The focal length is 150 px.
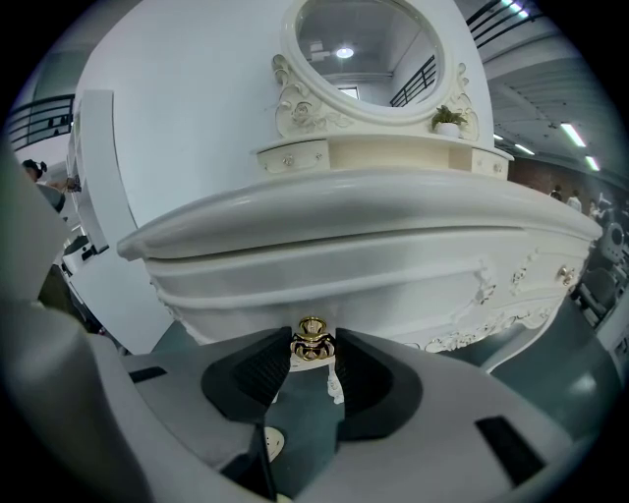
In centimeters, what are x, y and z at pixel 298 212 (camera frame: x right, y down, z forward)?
(-0.9, -1.9, 6.8)

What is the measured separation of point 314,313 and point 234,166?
0.58 m

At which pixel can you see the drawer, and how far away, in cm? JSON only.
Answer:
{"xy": [392, 296], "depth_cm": 9.8}

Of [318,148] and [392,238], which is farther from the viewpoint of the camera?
[318,148]

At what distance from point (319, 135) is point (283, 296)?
33.7cm

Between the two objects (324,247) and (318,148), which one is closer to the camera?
(324,247)

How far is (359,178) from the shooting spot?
63mm

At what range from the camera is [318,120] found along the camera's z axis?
33.4 centimetres

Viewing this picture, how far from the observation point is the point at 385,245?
3.15 inches

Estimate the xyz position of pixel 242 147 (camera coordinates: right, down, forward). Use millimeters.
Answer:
(-258, -366, 415)

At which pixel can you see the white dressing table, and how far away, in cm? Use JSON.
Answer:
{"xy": [413, 232], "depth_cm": 7.8}

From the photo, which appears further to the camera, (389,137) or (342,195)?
(389,137)

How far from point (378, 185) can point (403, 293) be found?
0.257ft

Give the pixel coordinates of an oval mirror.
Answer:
[366,44]

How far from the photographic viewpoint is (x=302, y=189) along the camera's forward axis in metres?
0.06

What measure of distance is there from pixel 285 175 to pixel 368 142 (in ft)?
0.70

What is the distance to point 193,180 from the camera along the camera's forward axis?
0.47 metres

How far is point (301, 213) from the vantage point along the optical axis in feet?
0.22

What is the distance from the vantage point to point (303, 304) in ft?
0.32

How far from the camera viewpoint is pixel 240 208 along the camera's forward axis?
6.6 cm
